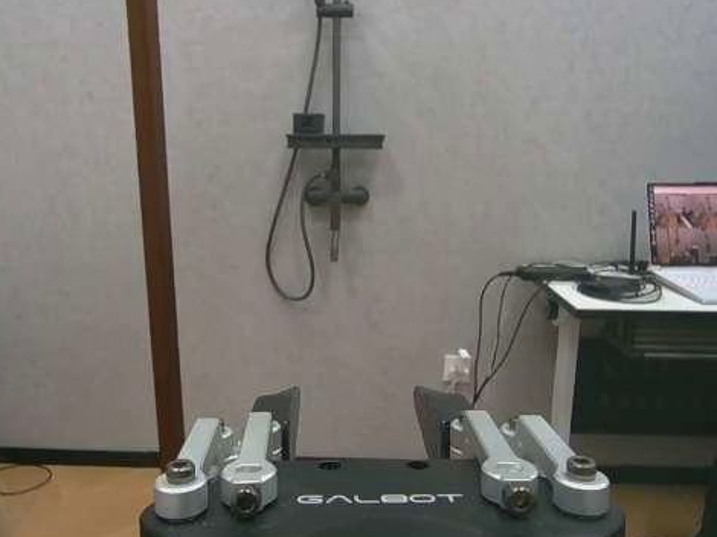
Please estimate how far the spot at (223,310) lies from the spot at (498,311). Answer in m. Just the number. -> 0.88
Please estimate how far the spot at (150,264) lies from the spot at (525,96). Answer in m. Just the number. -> 1.25
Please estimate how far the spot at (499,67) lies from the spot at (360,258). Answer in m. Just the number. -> 0.70
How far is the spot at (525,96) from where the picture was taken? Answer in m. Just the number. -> 1.79
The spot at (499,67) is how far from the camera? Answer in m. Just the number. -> 1.78
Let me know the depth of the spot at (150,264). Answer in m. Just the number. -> 1.02
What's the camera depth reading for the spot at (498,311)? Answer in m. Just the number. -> 1.92
